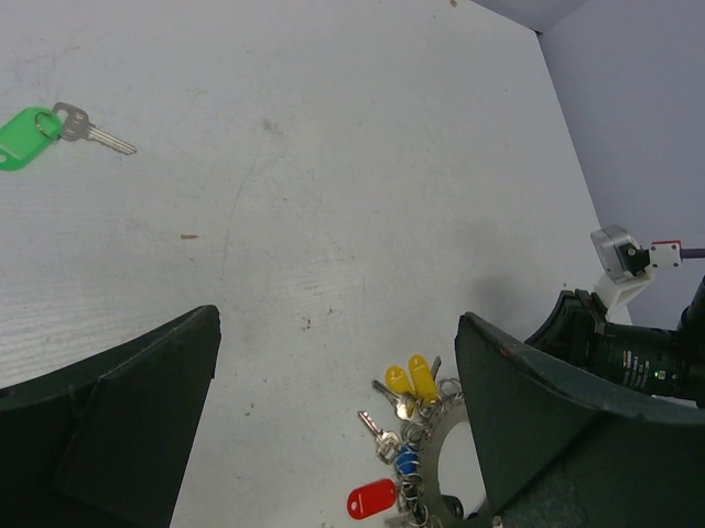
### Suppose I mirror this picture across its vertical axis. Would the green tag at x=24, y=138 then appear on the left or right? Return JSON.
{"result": "right"}

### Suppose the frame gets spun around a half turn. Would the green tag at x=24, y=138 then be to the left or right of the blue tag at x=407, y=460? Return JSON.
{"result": "right"}

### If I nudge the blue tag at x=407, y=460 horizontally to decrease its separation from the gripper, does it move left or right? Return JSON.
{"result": "left"}

